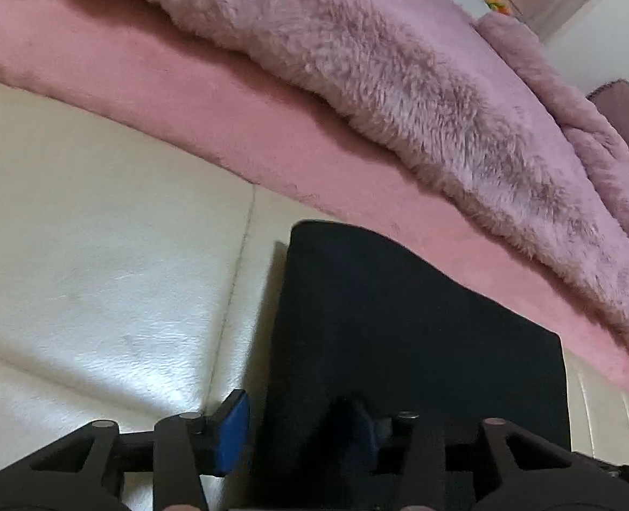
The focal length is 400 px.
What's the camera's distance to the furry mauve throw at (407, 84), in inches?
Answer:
11.2 in from the camera.
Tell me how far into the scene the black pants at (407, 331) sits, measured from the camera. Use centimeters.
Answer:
Around 19.7 cm.
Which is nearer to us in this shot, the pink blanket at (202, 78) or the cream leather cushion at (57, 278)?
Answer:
The cream leather cushion is nearer the lens.
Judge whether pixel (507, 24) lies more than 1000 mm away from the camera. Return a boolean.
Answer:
True
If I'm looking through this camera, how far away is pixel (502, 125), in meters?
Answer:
Estimated at 0.316 m.
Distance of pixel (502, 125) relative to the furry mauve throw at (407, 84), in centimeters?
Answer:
~10.0 cm
